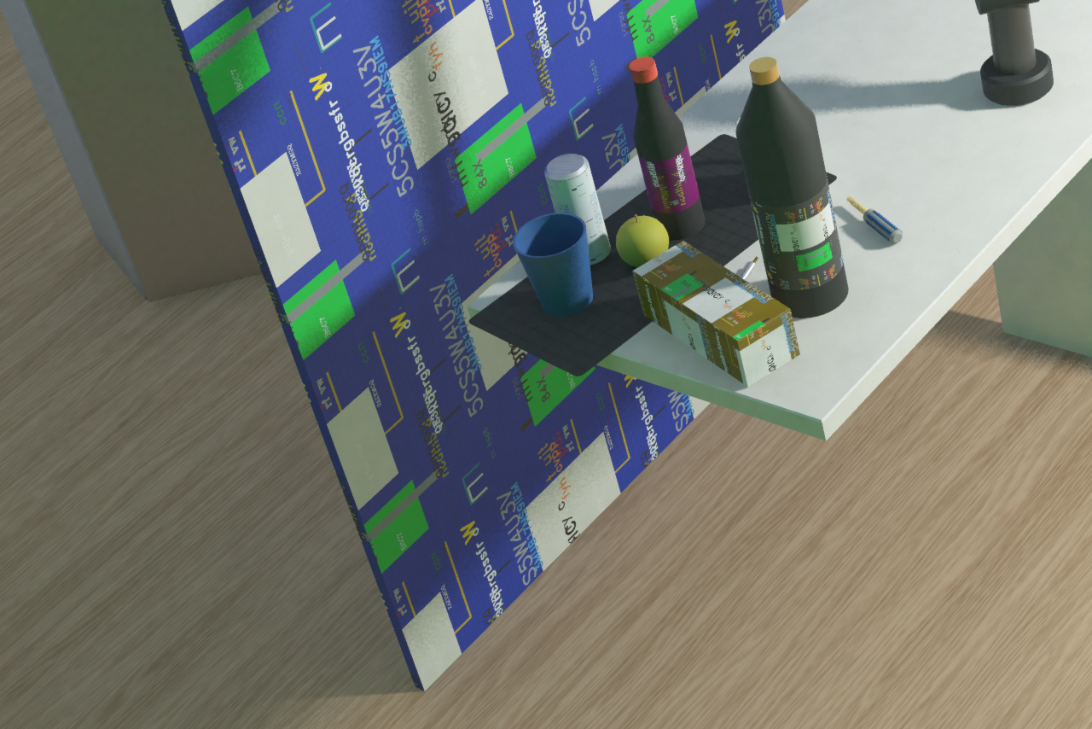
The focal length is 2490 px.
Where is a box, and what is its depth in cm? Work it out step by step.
Position in the image: (717, 313)
Edge pixels: (692, 347), (740, 278)
Span in pixels = √((740 - 692)² + (347 - 278)²) = 84 px
Actual span ≈ 9.5 cm
Depth = focal length · actual span / span in pixels = 2490 · 9.5 / 84 = 281.6 cm
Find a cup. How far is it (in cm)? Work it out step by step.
Position in the image: (556, 262)
Edge pixels: (540, 216), (584, 309)
Span in pixels = √((584 - 540)² + (309 - 216)²) = 103 px
Actual span ≈ 12.0 cm
Depth = focal length · actual span / span in pixels = 2490 · 12.0 / 103 = 290.1 cm
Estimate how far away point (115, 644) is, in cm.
392.8
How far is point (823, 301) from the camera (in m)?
2.80
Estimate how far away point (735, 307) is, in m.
2.75
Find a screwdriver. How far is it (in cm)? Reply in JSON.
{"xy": [878, 223], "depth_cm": 289.5}
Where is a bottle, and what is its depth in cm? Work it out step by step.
Position in the image: (790, 196)
Edge pixels: (749, 194), (826, 179)
Span in pixels = √((826 - 749)² + (194 - 179)²) = 78 px
Actual span ≈ 8.5 cm
Depth = focal length · actual span / span in pixels = 2490 · 8.5 / 78 = 271.3 cm
